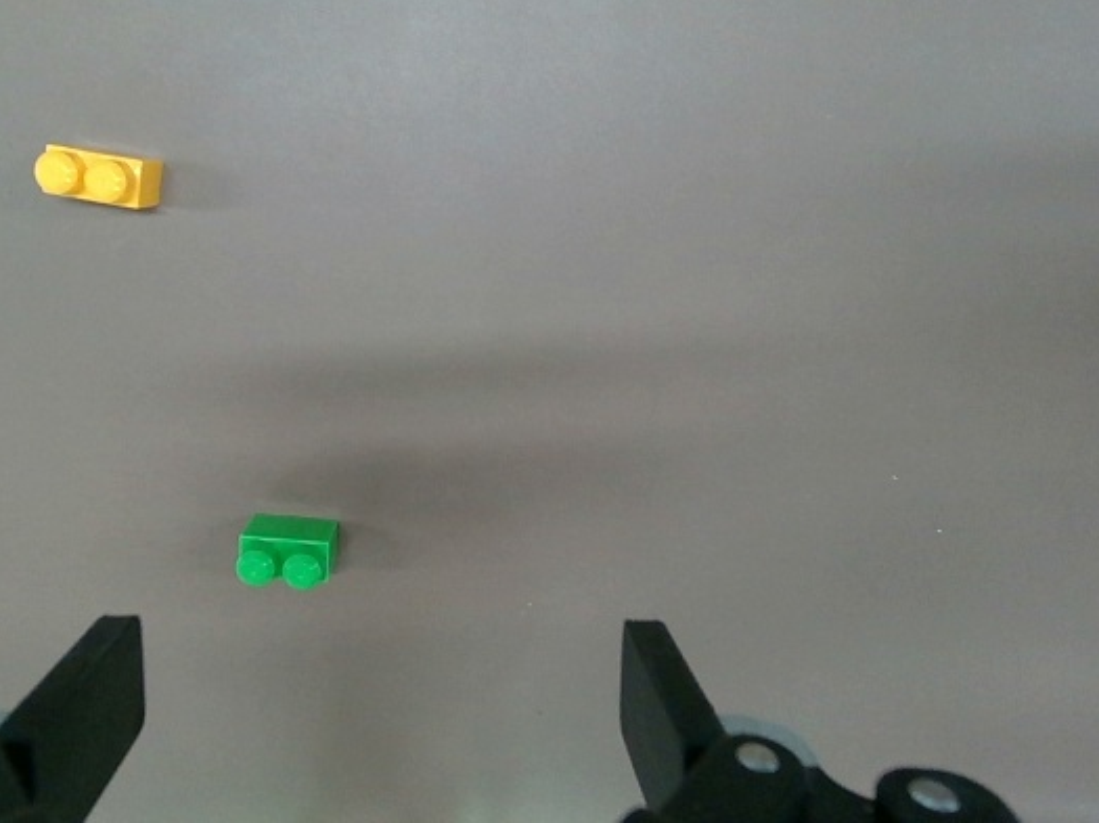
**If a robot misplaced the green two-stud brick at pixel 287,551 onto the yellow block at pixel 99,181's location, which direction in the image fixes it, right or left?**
Right

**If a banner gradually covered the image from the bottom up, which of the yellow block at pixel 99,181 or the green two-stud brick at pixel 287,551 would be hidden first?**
The green two-stud brick

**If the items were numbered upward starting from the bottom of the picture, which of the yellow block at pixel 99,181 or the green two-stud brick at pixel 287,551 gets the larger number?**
The yellow block

